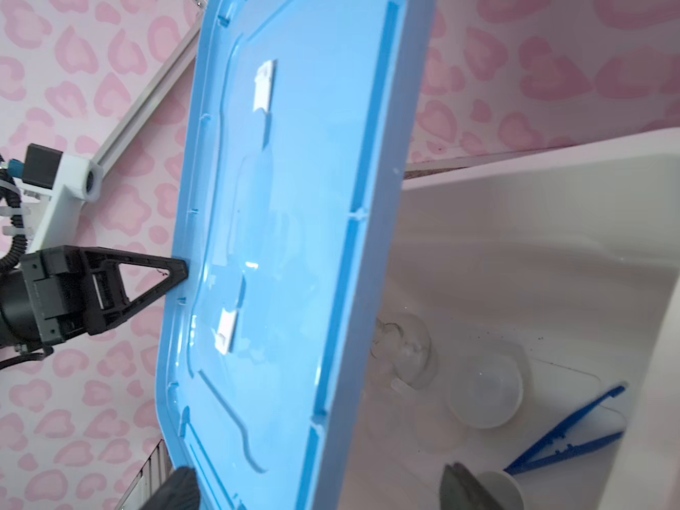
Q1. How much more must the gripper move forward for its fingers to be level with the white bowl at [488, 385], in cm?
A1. about 18.3 cm

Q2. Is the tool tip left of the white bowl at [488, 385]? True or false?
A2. true

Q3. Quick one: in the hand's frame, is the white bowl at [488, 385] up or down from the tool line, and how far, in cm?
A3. down 13.1 cm

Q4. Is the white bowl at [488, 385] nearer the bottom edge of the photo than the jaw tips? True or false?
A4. false

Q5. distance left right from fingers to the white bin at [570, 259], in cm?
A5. right 17.2 cm

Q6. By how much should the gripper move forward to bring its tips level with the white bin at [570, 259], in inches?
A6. about 5.9 in

